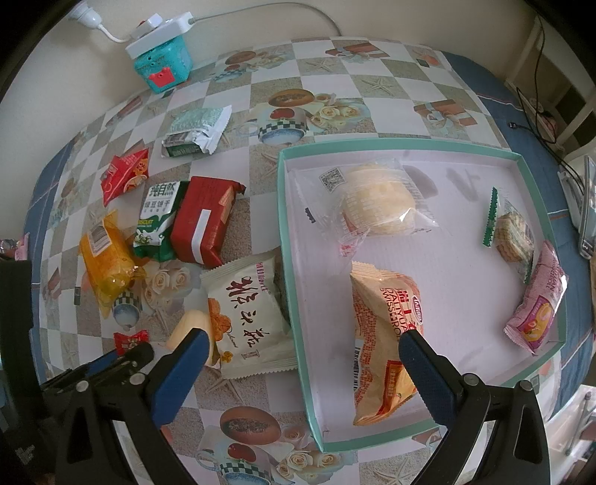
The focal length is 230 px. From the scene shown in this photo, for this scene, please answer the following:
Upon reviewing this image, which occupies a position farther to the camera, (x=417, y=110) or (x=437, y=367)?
(x=417, y=110)

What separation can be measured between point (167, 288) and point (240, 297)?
0.277 feet

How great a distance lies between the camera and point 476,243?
169mm

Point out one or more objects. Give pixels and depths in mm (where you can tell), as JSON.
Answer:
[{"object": "teal box", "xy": [164, 60]}, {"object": "orange roll pack", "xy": [387, 336], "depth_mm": 126}, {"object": "wrapped bun", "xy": [376, 202], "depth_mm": 138}, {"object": "teal tray", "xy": [410, 144], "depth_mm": 171}, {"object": "pink pack", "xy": [536, 302]}, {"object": "cookie pack", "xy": [514, 235]}]

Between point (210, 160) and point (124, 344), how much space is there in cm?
20.6

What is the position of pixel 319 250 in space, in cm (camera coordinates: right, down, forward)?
(1.3, -1.0, 17.7)

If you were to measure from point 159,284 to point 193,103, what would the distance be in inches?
9.77

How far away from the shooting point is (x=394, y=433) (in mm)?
125

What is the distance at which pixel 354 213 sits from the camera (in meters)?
0.141

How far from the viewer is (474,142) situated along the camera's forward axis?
0.640 feet

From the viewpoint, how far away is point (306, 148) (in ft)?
0.553

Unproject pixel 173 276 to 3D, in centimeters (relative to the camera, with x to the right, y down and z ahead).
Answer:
(-11.6, 1.2, 18.4)

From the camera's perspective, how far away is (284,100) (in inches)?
8.68

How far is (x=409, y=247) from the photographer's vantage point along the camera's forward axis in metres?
0.173

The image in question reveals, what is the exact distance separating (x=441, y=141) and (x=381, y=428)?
0.852 feet

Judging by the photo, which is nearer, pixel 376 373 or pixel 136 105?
pixel 376 373

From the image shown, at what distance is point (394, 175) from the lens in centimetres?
14.9
